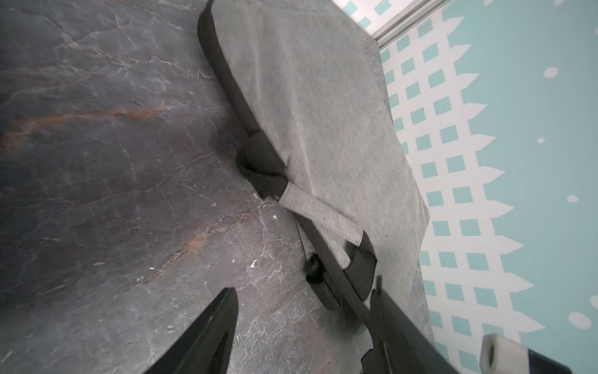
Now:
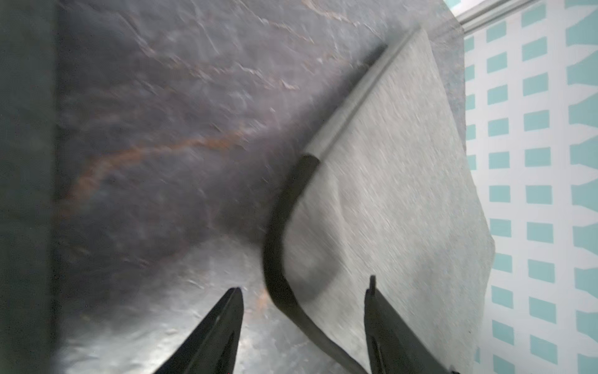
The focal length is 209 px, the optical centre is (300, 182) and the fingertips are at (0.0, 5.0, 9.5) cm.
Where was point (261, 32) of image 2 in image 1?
[176, 36]
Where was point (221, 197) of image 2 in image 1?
[145, 157]
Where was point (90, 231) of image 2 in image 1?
[18, 174]
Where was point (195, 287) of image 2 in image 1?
[121, 228]
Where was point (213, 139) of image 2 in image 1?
[135, 111]
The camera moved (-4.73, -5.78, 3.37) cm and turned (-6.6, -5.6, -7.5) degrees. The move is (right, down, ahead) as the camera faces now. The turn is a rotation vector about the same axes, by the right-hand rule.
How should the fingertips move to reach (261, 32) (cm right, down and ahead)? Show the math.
In image 1: (176, 36)
Lens distortion: small
Corrected for the turn = (176, 36) rotated by (6.6, 5.6, 7.5) degrees = (214, -9)
Disparity in x = 214 - 261 = -47 px
Pixels from centre = 214 - 300 = -86 px
Depth = (focal length * move right - pixels from centre * move ahead) / disparity = (209 * (-4.73) - (-86) * 3.37) / (-47) = (-988.57 - (-289.82)) / (-47) = -698.75 / (-47) = 14.9 cm
Right of the camera: about -2.8 cm
Down from the camera: about -10.0 cm
Offset = (right, down, depth) - fingertips = (-2.8, -10.0, 14.9) - (0.0, 5.0, 9.5) = (-2.8, -15.0, 5.4) cm
Between the fingers? no
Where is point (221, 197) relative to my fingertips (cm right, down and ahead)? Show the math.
In image 1: (145, 157)
Lens distortion: small
Corrected for the turn = (145, 157) rotated by (6.6, 5.6, 7.5) degrees = (177, 116)
Disparity in y = 116 - 197 = -81 px
Pixels from centre = 116 - 182 = -66 px
Depth = (focal length * move down - pixels from centre * move ahead) / disparity = (209 * (-5.78) - (-66) * 3.37) / (-81) = (-1208.02 - (-222.42)) / (-81) = -985.6 / (-81) = 12.2 cm
Right of the camera = (x - centre x) * depth / focal length = (221 - 300) * 12.2 / 209 = -4.6 cm
Down from the camera = (y - centre y) * depth / focal length = (197 - 182) * 12.2 / 209 = 0.9 cm
Offset = (right, down, depth) - fingertips = (-4.6, 0.9, 12.2) - (0.0, 5.0, 9.5) = (-4.6, -4.1, 2.7) cm
Between the fingers? no
